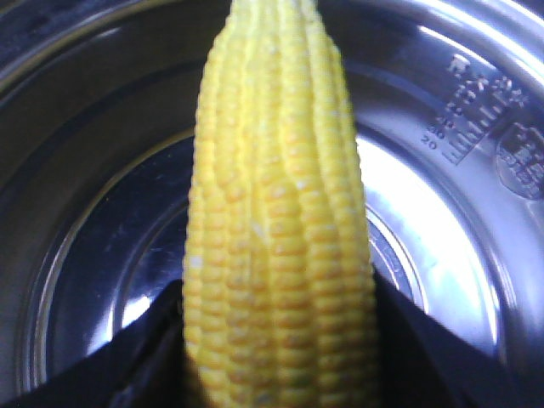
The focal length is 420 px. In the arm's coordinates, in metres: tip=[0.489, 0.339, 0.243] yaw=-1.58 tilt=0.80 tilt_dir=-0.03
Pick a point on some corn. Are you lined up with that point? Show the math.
Corn: pixel (276, 229)
Where the gripper would land, going straight down: (279, 308)
Gap right in the image ≈ -0.001 m
Gap up in the image ≈ 0.009 m
Image right, in the arm's axes = (cos(yaw), sin(yaw)) = (cos(-1.58), sin(-1.58)) = (-0.009, -1.000)
Image up, in the arm's axes = (-sin(yaw), cos(yaw)) = (1.000, -0.009)
Move = gap right × image right + gap up × image up = -0.001 × (-0.009, -1.000) + 0.009 × (1.000, -0.009) = (0.009, 0.001) m
New position = tip + move = (0.489, 0.339) + (0.009, 0.001) = (0.498, 0.340) m
Length of the move = √(0.009² + 0.001²) = 0.009 m
Lined up (within 0.02 m)? 0.009 < 0.02, so yes
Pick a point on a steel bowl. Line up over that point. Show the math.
Steel bowl: pixel (450, 221)
Where the gripper would land, going straight down: (279, 308)
Gap right in the image ≈ 0.071 m
Gap up in the image ≈ 0.041 m
Image right, in the arm's axes = (cos(yaw), sin(yaw)) = (cos(-1.58), sin(-1.58)) = (-0.009, -1.000)
Image up, in the arm's axes = (-sin(yaw), cos(yaw)) = (1.000, -0.009)
Move = gap right × image right + gap up × image up = 0.071 × (-0.009, -1.000) + 0.041 × (1.000, -0.009) = (0.040, -0.071) m
New position = tip + move = (0.489, 0.339) + (0.040, -0.071) = (0.529, 0.268) m
Length of the move = √(0.040² + (-0.071)²) = 0.081 m
Lined up to begin with (within 0.02 m)? 0.081 ≥ 0.02, so no
